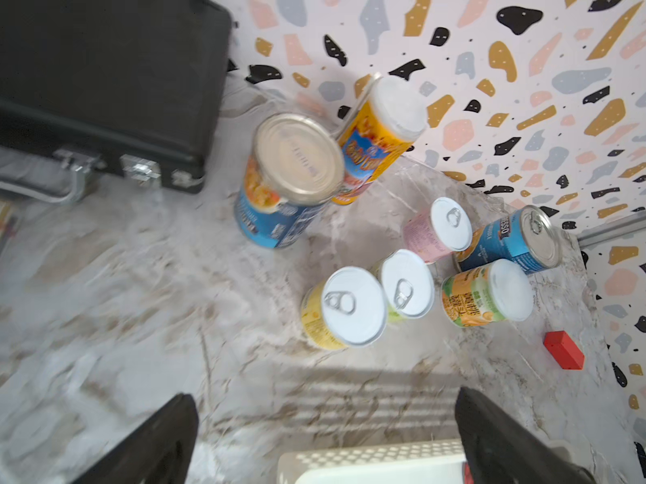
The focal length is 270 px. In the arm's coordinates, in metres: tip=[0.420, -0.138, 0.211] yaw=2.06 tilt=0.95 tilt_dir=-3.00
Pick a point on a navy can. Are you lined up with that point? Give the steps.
Navy can: pixel (521, 237)
Spot straight below the gripper: (238, 386)
Offset right in the picture ≈ 0.318 m
Offset up in the picture ≈ 0.161 m
Picture right, in the arm's axes = (cos(yaw), sin(yaw)) = (cos(2.06), sin(2.06)) = (-0.470, 0.883)
Picture up, in the arm's axes = (-sin(yaw), cos(yaw)) = (-0.883, -0.470)
Move = offset right × picture right + offset up × picture up = 0.318 × (-0.470, 0.883) + 0.161 × (-0.883, -0.470) = (-0.292, 0.205) m
Goal = tip + move = (0.420, -0.138) + (-0.292, 0.205) = (0.128, 0.067) m
Length of the move = √((-0.292)² + 0.205²) = 0.357 m
Lined up (within 0.02 m)? 0.357 ≥ 0.02, so no
